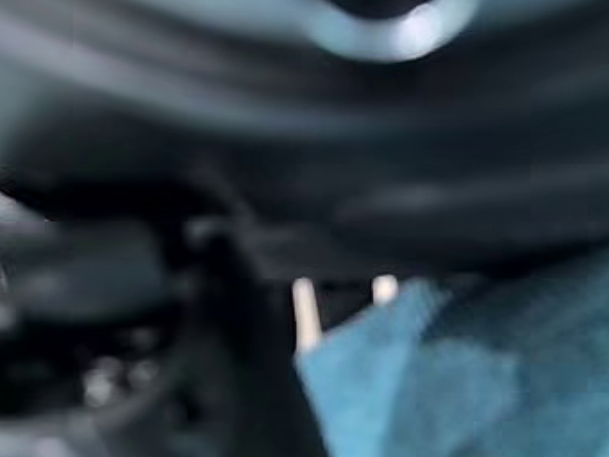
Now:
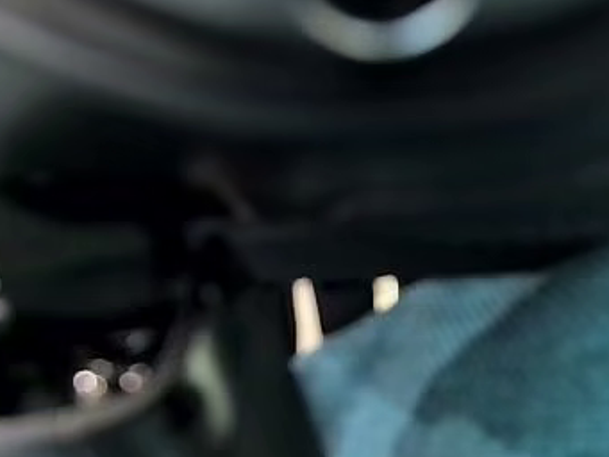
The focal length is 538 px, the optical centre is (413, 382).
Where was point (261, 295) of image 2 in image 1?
on the gripper
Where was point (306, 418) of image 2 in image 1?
on the gripper
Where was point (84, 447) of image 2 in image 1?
on the gripper
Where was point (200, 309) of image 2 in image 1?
on the gripper
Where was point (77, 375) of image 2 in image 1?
moved
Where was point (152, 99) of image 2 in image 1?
on the gripper
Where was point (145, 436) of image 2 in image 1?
on the gripper
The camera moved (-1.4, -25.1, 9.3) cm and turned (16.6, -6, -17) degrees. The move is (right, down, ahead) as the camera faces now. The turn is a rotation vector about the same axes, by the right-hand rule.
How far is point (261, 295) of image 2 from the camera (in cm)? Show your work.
Match in image 1: it moves with the camera, so can't triangulate
Depth ≈ 6.6 cm
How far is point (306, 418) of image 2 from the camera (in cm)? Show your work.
Match in image 1: it moves with the camera, so can't triangulate
Depth ≈ 7.7 cm
